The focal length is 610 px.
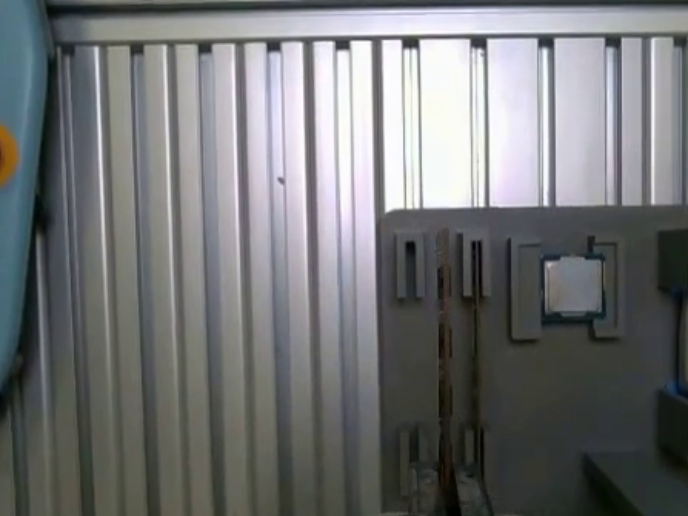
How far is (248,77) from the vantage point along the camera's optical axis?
0.36 m

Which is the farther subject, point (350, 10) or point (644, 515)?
point (350, 10)

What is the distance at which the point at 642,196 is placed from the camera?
13.42 inches

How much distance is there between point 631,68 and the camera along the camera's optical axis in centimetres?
34.3

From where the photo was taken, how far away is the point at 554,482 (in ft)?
1.11

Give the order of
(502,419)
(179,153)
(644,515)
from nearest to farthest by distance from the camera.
(644,515) → (502,419) → (179,153)

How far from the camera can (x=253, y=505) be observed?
36.0cm

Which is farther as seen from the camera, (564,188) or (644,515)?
(564,188)

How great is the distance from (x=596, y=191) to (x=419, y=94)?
0.384ft

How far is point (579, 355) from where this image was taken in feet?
1.11

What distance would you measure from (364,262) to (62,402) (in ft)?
0.65

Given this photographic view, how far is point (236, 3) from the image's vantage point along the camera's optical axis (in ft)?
1.20

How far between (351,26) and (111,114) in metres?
0.15

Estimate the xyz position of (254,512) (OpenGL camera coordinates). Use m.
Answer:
(-0.053, -0.152, -0.360)

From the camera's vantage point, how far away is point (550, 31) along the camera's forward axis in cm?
34.8

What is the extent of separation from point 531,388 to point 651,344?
74 millimetres

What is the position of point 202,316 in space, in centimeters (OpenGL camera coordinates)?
(-8.2, -3.5, -36.2)

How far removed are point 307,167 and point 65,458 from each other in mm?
224

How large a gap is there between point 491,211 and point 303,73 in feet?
0.44

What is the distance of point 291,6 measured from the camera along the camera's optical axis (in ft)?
1.20

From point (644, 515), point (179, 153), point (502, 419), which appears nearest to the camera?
point (644, 515)

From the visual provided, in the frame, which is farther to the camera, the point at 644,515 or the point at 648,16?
the point at 648,16

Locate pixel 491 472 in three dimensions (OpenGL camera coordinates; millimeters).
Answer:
(86, -124, -340)
